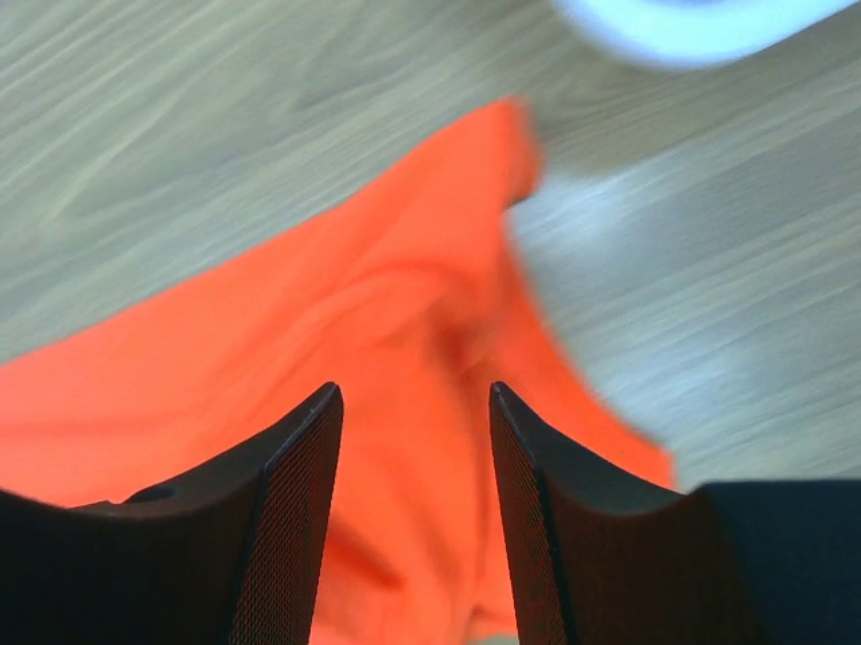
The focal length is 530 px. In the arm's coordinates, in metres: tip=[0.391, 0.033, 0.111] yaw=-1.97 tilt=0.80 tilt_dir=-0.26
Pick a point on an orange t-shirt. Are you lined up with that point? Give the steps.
Orange t-shirt: pixel (269, 350)
Spot straight below the gripper: (450, 353)
Gap right in the picture: about -0.088 m
Gap up in the picture: about 0.001 m
Picture right, in the arm's axes = (cos(yaw), sin(yaw)) = (cos(-1.97), sin(-1.97)) = (-0.389, -0.921)
Picture up, in the arm's axes = (-sin(yaw), cos(yaw)) = (0.921, -0.389)
Move = gap right * picture right + gap up * picture up = -0.088 * (-0.389, -0.921) + 0.001 * (0.921, -0.389) = (0.035, 0.081) m
New position = tip + move = (0.391, 0.033) + (0.035, 0.081) = (0.426, 0.114) m
Distance to move = sqrt(0.035^2 + 0.081^2) = 0.088 m
Lined up (within 0.02 m)? 0.088 >= 0.02, so no
